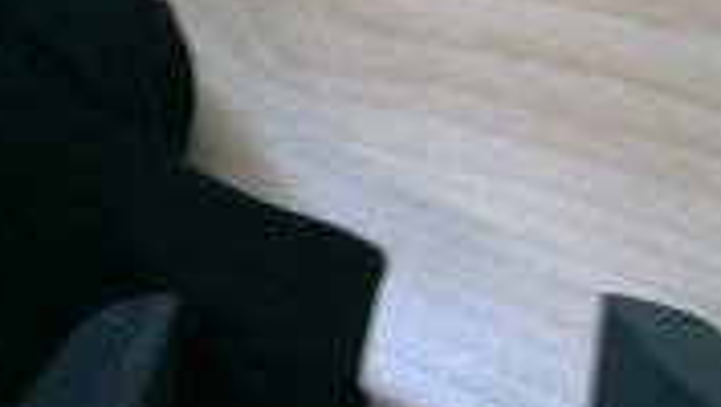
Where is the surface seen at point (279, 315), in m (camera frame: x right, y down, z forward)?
(-0.009, 0.012, 0.094)

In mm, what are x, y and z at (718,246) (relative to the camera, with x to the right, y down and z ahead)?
(55, 7, 139)

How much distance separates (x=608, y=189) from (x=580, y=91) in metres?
0.021

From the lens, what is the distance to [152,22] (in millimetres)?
128

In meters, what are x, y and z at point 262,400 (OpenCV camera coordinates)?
(-0.010, 0.021, 0.091)

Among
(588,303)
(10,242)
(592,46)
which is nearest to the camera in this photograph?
(10,242)

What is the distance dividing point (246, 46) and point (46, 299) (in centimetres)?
10.6

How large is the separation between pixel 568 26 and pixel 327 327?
3.77 inches

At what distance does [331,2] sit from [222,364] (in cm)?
11.2

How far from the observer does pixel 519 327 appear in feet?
0.460

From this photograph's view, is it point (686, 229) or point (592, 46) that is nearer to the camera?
point (686, 229)

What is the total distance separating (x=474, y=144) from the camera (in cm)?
16.0

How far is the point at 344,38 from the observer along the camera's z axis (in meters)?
0.181

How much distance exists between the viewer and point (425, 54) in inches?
6.83

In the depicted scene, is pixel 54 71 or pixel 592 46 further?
pixel 592 46

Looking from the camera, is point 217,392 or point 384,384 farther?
point 384,384

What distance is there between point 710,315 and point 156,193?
8.6cm

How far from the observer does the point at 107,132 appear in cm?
9.4

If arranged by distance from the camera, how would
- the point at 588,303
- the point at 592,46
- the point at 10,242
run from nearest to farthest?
the point at 10,242 < the point at 588,303 < the point at 592,46

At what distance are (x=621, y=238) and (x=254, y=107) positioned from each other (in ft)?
0.246

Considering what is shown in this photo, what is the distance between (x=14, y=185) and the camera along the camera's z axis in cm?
8.9

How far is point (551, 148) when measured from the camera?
0.156 metres

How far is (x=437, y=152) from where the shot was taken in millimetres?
161
